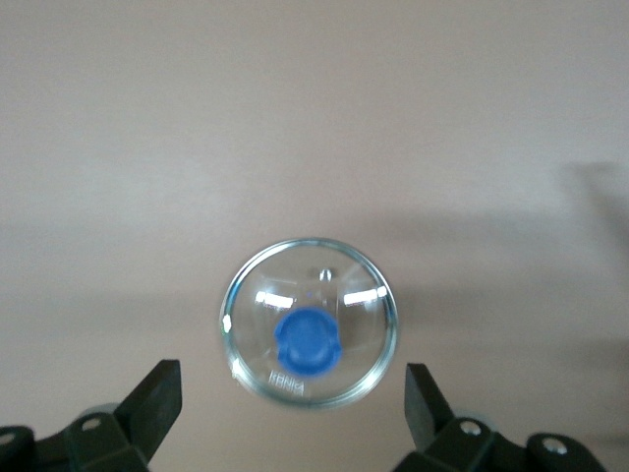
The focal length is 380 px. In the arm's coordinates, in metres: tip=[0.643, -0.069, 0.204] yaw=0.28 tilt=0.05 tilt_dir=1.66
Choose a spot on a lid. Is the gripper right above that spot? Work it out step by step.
Lid: pixel (309, 315)
Spot straight below the gripper: (305, 294)
Gap right in the picture ≈ 0.004 m
Gap up in the picture ≈ -0.007 m
Picture right, in the arm's axes = (cos(yaw), sin(yaw)) = (cos(0.28), sin(0.28)) = (0.961, 0.276)
Picture up, in the arm's axes = (-sin(yaw), cos(yaw)) = (-0.276, 0.961)
Move = gap right · picture right + gap up · picture up = 0.004 · (0.961, 0.276) + (-0.007) · (-0.276, 0.961) = (0.006, -0.006) m
New position = tip + move = (0.643, -0.069) + (0.006, -0.006) = (0.649, -0.075) m
Distance to move = √(0.006² + (-0.006)²) = 0.008 m
Lined up (within 0.02 m)? 0.008 < 0.02, so yes
